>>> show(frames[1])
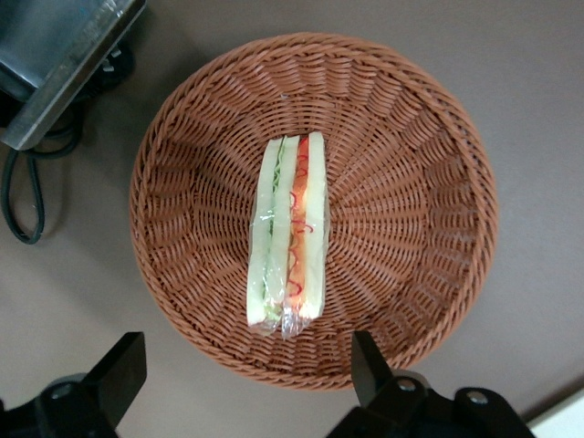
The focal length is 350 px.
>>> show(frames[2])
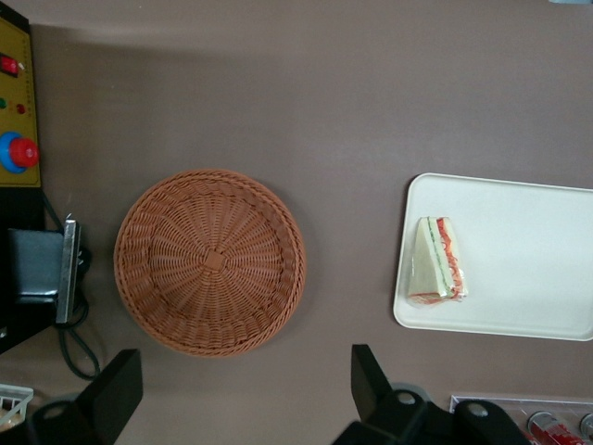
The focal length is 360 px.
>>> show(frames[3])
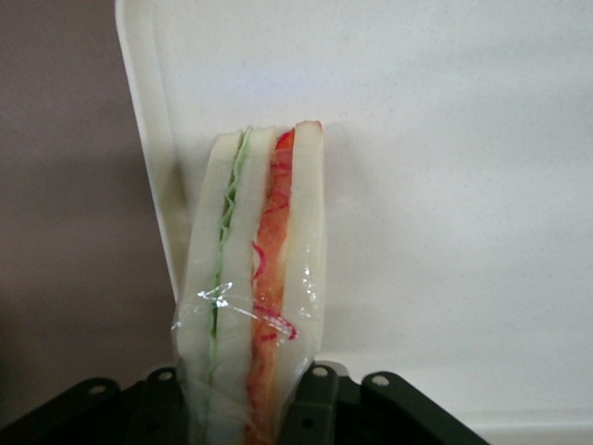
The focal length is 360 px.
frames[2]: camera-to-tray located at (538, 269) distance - 24.5 inches
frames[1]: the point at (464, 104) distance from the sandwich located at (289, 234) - 7.5 inches
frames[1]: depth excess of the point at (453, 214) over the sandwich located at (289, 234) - 1.7 inches
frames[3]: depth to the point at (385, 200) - 7.0 inches
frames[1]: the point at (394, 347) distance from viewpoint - 12.0 inches
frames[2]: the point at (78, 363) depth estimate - 24.3 inches
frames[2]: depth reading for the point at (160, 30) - 22.2 inches
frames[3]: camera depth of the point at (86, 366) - 8.6 inches
